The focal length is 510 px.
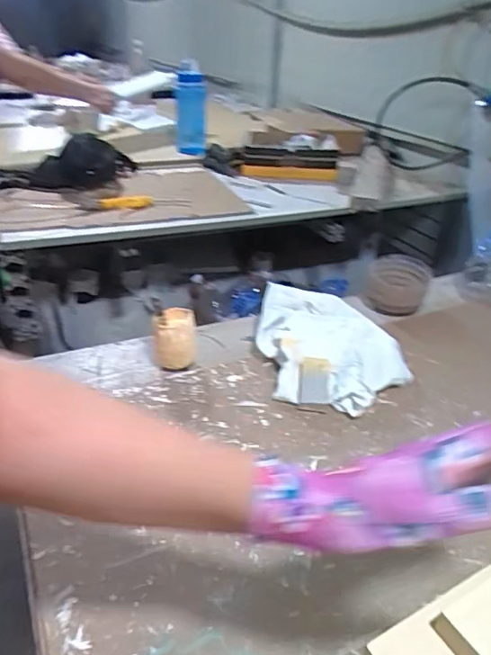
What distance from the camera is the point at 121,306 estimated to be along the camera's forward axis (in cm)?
175.3

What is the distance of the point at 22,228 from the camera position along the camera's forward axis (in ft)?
4.027

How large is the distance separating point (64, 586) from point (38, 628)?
0.035m

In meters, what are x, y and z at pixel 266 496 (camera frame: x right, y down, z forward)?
(0.012, 0.096, 0.288)

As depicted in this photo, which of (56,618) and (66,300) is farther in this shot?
(66,300)

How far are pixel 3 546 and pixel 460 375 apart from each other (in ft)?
4.383

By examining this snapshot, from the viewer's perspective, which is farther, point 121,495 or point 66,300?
point 66,300

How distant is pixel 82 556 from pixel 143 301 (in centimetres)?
137.0

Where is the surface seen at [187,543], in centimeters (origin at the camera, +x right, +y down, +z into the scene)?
(-5.2, 19.5, 45.8)

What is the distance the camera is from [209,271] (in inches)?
73.96

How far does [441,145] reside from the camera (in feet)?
5.524

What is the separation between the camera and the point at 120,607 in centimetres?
40.7

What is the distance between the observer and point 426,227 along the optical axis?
1.833m

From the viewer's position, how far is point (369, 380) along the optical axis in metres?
0.641

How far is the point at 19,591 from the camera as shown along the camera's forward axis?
1368 mm

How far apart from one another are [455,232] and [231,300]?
0.808m

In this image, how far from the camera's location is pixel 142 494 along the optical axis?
11.41 inches

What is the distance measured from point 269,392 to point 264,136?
149.2 cm

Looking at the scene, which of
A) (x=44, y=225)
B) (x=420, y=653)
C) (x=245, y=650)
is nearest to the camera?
(x=420, y=653)

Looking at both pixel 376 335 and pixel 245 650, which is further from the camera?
pixel 376 335

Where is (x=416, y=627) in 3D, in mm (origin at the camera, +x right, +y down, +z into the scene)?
(89, 157, 264)

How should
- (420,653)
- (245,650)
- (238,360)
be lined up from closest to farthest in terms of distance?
(420,653), (245,650), (238,360)

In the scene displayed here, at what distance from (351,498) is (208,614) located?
20.2cm
